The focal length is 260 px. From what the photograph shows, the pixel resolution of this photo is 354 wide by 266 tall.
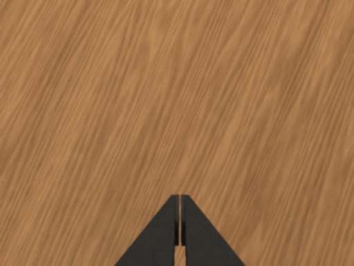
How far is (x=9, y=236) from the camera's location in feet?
0.674

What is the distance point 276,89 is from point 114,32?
147mm

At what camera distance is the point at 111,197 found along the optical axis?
8.13 inches

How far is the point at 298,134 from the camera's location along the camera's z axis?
0.208 meters

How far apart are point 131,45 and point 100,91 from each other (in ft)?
0.158

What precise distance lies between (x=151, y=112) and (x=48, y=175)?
9.9 centimetres

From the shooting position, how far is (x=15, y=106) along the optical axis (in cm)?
21.9

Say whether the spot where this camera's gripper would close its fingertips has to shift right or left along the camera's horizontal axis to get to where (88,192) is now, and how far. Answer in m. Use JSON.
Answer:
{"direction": "left", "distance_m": 0.073}

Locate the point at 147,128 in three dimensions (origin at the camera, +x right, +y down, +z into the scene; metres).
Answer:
(-0.024, -0.004, 0.213)

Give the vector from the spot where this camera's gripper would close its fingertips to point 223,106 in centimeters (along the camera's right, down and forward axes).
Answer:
(3.7, -5.8, 8.2)

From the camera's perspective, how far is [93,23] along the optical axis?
226 mm

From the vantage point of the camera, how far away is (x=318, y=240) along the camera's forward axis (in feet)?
0.647

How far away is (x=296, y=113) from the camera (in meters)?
0.210

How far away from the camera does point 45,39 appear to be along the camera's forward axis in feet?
0.740

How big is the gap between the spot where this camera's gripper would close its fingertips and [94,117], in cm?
12.1

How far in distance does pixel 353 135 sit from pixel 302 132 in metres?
0.040

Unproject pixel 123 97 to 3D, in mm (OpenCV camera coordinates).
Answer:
(-45, -30, 217)

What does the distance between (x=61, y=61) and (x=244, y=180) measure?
0.607 ft

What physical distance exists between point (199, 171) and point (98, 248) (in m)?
0.100

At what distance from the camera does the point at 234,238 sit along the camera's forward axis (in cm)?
20.0

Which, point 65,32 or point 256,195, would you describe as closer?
point 256,195

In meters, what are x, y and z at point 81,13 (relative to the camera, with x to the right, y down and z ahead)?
(-0.084, -0.106, 0.227)

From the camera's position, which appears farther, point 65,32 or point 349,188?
point 65,32
